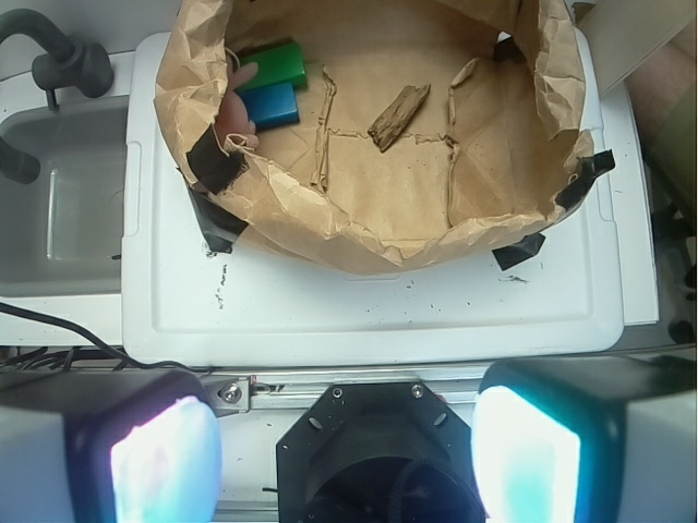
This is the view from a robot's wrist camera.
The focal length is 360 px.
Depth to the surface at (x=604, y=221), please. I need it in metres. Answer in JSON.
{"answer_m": 0.285}
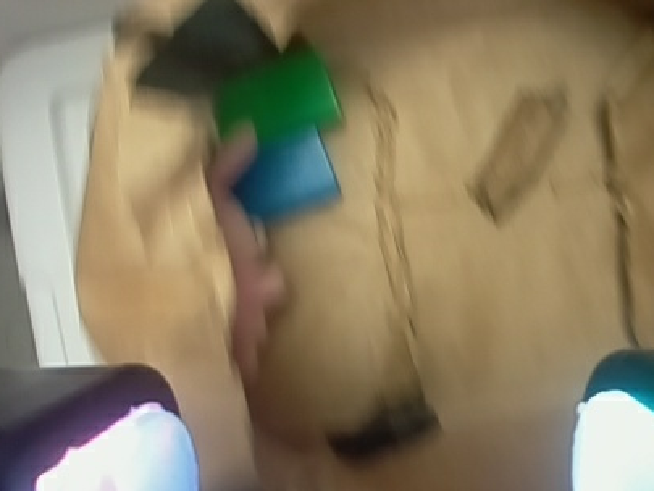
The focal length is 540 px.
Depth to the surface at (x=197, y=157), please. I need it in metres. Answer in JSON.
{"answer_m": 0.141}
